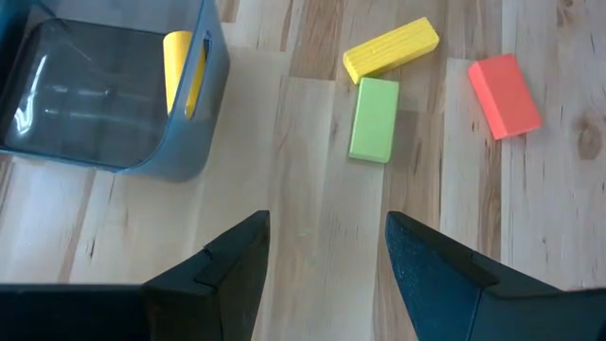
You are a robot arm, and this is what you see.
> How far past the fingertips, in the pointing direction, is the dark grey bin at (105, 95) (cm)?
15.8 cm
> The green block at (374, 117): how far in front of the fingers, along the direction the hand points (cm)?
12.9 cm
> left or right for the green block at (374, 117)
Right
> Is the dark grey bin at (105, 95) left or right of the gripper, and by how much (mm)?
174 mm left
